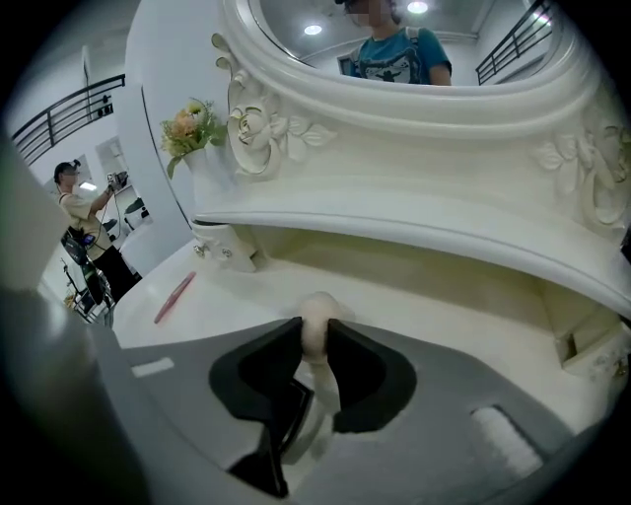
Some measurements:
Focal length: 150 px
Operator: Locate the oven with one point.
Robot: oven not visible
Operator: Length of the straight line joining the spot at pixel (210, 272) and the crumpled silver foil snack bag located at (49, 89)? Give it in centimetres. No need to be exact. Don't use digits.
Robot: crumpled silver foil snack bag not found
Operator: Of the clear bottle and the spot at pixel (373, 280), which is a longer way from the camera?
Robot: no clear bottle in this image
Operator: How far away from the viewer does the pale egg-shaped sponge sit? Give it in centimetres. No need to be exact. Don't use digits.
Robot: eleven centimetres
